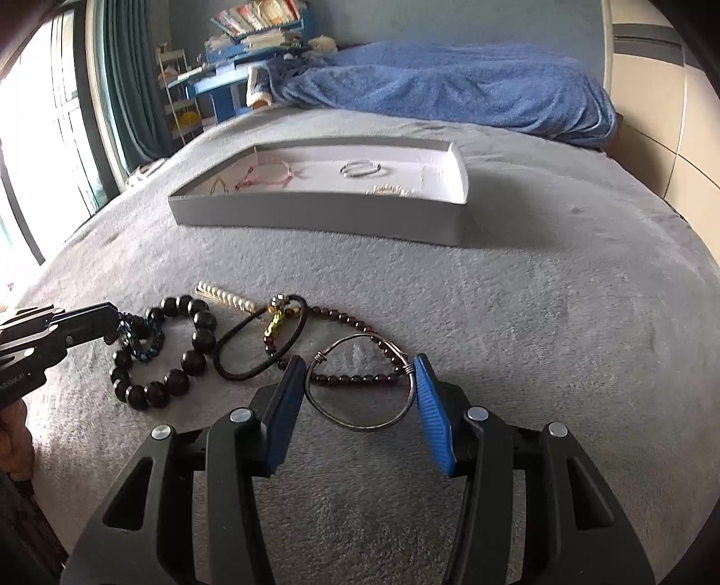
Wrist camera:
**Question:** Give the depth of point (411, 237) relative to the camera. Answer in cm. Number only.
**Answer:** 20.1

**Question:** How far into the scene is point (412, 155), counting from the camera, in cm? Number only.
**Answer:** 32.2

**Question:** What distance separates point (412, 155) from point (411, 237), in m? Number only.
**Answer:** 0.187

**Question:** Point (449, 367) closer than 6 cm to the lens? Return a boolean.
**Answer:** false

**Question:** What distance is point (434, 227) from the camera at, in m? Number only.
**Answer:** 0.190

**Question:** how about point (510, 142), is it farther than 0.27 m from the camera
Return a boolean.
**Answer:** true

